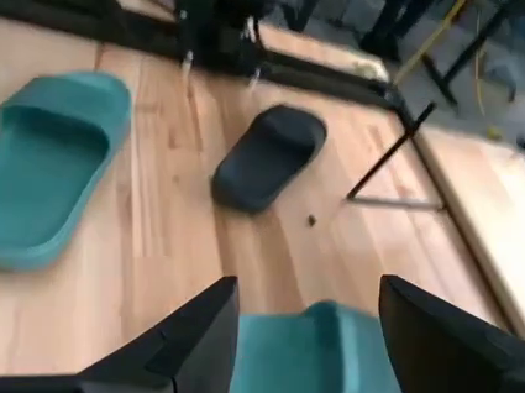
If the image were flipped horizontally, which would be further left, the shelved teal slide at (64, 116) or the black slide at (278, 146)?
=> The black slide
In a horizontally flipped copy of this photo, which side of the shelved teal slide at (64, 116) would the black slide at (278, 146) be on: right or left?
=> Left
